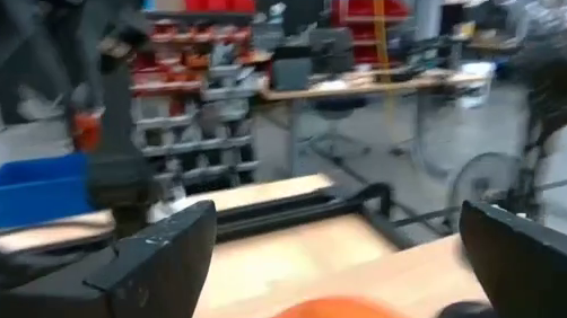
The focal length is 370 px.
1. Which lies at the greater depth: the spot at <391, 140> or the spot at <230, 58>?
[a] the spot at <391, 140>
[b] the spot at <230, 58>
a
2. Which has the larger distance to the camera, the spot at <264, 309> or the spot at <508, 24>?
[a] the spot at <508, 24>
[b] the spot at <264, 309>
a
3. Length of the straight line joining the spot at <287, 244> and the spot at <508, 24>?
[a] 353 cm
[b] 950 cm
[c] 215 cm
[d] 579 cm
d
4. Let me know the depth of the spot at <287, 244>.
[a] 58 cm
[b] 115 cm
a
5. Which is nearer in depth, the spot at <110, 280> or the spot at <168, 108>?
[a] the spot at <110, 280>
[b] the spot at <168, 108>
a
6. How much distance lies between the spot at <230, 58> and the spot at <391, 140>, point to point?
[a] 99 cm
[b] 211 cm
b
